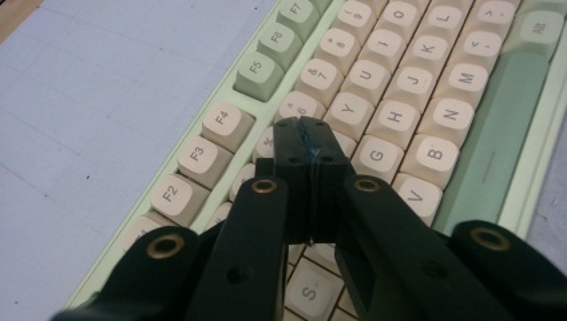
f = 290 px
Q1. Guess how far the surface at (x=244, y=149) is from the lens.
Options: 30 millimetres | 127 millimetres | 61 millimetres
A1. 127 millimetres

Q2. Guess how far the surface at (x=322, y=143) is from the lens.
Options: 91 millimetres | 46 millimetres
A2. 91 millimetres

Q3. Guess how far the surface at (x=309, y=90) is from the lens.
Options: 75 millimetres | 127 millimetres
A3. 127 millimetres

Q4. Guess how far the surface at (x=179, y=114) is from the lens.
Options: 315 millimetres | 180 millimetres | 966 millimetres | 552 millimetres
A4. 180 millimetres

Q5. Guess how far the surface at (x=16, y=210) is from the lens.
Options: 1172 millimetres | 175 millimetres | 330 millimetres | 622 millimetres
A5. 175 millimetres

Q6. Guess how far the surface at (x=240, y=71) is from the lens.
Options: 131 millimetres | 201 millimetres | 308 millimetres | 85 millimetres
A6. 131 millimetres

